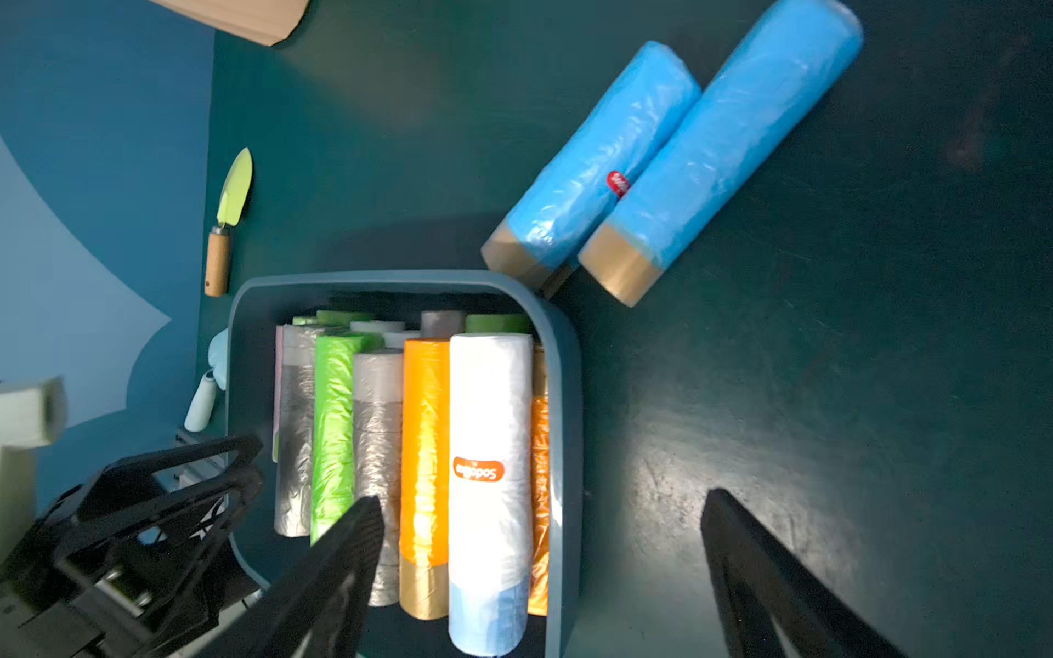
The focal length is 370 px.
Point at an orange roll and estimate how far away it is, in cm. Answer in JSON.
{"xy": [539, 407], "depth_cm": 20.1}
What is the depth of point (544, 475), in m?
0.20
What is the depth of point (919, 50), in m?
0.17
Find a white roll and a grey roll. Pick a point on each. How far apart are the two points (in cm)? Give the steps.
White roll: pixel (378, 325), depth ≈ 30.0 cm
Grey roll: pixel (440, 323), depth ≈ 26.1 cm
Gap across the image ≈ 5.9 cm
Depth gap = 30.0 − 26.1 = 3.9 cm
Straight-line distance = √(gap across the image² + depth gap²) = √(5.9² + 3.9²) = 7.1 cm
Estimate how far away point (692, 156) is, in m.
0.19
